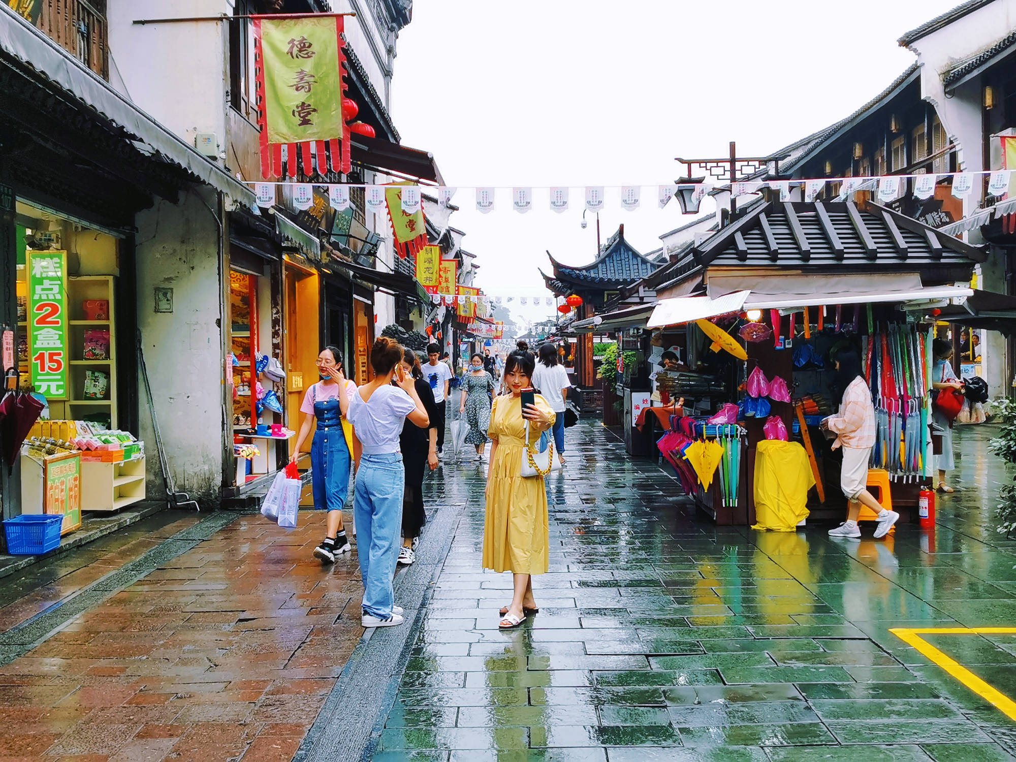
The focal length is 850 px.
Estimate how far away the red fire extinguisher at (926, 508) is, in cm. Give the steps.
Opposite edges: (926, 488), (926, 528)
Physical size ≈ 38.8 cm
Size in the image = 528 − 488 = 40 px
Distance = focal length × physical size ÷ size in the image = 850 × 38.8 ÷ 40 = 824.5 cm
